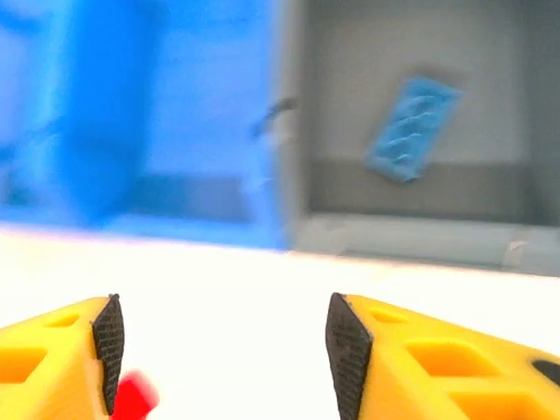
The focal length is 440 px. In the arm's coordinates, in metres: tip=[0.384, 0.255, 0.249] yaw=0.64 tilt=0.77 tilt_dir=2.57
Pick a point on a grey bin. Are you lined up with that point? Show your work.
Grey bin: at (423, 18)
Spot straight below the gripper: (332, 282)
Error right in the image ≈ 0.079 m
Error up in the image ≈ 0.187 m
Image right, in the arm's axes = (cos(yaw), sin(yaw)) = (cos(0.64), sin(0.64)) = (0.802, 0.597)
Image up, in the arm's axes = (-sin(yaw), cos(yaw)) = (-0.597, 0.802)
Move = error right × image right + error up × image up = 0.079 × (0.802, 0.597) + 0.187 × (-0.597, 0.802) = (-0.048, 0.197) m
Target = tip + move = (0.384, 0.255) + (-0.048, 0.197) = (0.336, 0.452) m
Distance to move = √((-0.048)² + 0.197²) = 0.203 m
Lined up (within 0.02 m)? 0.203 ≥ 0.02, so no
